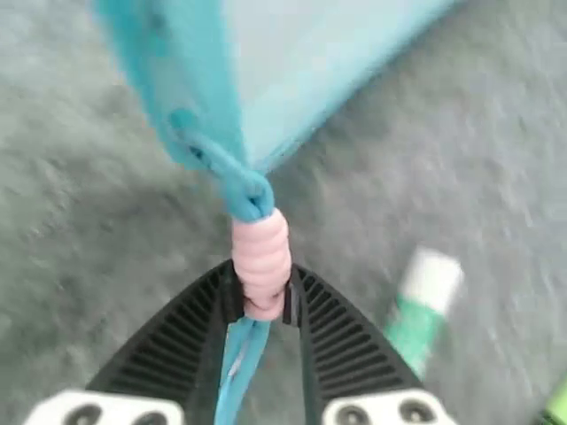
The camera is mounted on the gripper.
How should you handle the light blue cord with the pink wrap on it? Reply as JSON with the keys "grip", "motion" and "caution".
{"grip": "hold the pink wrapped part firmly between both fingers", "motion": "move slowly and smoothly", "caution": "avoid tugging hard, as the cord is tied to the blue item above"}
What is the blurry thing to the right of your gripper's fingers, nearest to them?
A green tube-like object with a white end
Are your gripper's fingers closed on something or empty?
They are closed on something.
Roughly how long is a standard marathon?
About 42 kilometres
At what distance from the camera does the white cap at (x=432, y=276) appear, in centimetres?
16.3cm
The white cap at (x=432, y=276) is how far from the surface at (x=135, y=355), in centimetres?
11.8cm
